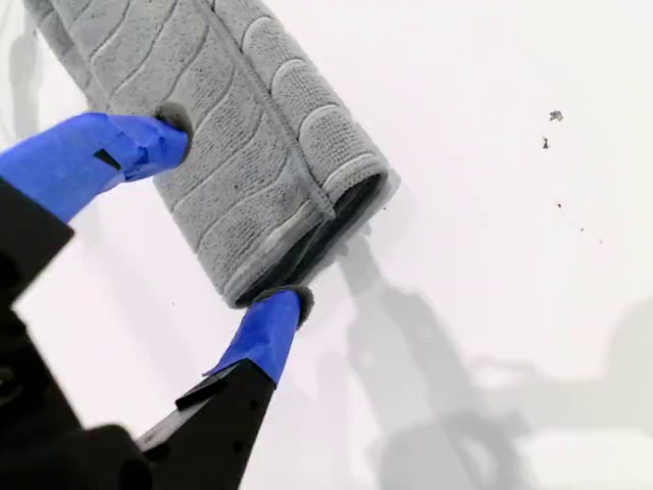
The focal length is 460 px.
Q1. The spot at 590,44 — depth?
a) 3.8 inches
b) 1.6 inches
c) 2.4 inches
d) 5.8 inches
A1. d)

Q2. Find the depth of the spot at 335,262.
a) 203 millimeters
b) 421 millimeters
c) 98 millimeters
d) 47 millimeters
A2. a)

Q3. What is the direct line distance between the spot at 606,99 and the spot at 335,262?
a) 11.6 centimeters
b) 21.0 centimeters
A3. a)

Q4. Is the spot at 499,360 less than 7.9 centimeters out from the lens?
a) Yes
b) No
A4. b)

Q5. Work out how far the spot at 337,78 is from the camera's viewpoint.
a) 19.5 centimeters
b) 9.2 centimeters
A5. a)

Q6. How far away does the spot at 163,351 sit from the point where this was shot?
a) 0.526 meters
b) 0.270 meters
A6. b)

